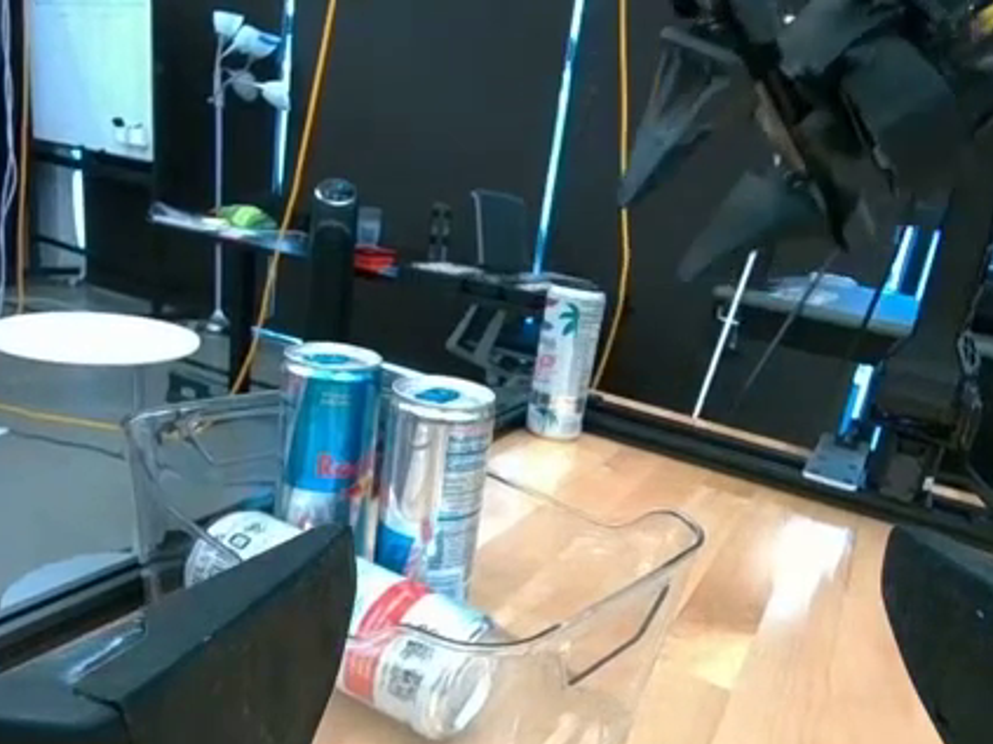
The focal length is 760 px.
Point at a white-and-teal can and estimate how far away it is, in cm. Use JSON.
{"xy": [569, 353], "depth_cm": 74.3}
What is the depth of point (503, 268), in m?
2.860
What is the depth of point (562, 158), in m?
2.834
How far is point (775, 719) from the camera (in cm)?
40.5
